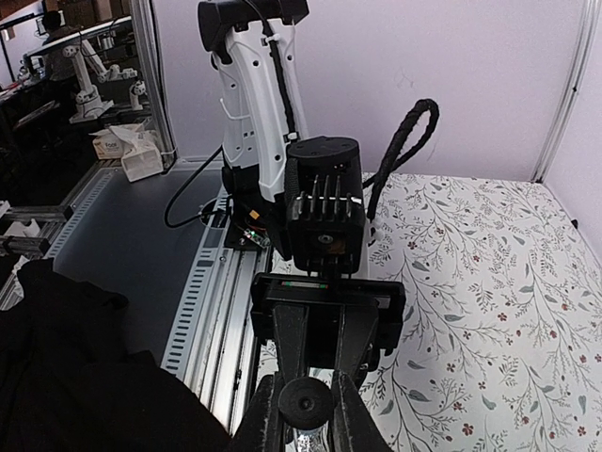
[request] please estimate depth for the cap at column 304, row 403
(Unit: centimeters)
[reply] 7.4 cm
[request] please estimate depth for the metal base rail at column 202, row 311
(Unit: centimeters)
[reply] 46.0 cm
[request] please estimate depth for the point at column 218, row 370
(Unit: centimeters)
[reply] 39.2 cm
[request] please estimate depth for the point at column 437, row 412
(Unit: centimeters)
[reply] 33.7 cm
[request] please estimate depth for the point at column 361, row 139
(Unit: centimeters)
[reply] 74.4 cm
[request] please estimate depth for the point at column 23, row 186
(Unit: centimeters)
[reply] 219.5 cm
